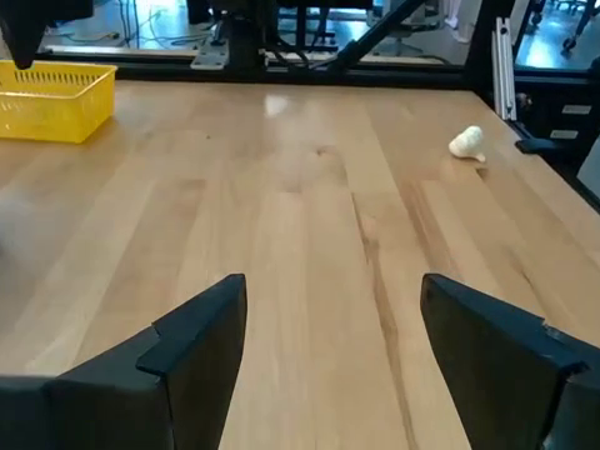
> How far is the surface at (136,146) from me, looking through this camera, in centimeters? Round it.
around 44 cm
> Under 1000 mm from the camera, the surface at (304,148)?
yes
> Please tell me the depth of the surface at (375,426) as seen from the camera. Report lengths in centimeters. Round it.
around 21 cm
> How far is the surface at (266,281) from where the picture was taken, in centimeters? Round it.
around 29 cm
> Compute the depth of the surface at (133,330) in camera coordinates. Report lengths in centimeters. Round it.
around 25 cm
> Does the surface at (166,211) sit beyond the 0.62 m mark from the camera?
no
